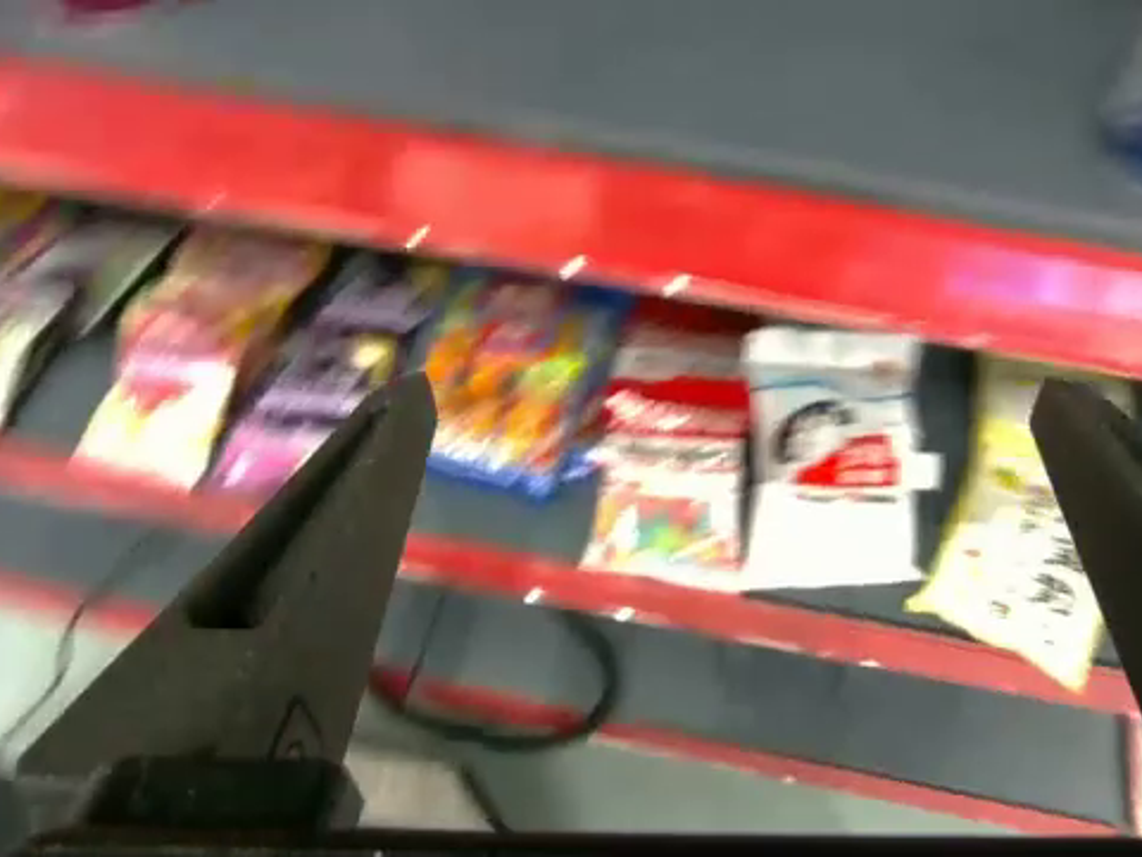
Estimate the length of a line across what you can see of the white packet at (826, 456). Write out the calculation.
Actual size ≈ 15.4 cm
Edges: (754, 456), (937, 458)
Size in pixels = √((937 - 754)² + (458 - 456)²) = 183 px
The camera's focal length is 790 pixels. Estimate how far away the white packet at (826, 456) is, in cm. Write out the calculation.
Distance = focal length × actual size / size in pixels = 790 × 15.4 / 183 = 66.5 cm
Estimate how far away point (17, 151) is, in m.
0.285
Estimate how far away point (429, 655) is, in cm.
97.4
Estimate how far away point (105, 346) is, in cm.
71.3
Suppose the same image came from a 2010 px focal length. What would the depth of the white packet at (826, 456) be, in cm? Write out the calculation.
Distance = focal length × actual size / size in pixels = 2010 × 15.4 / 183 = 169.1 cm
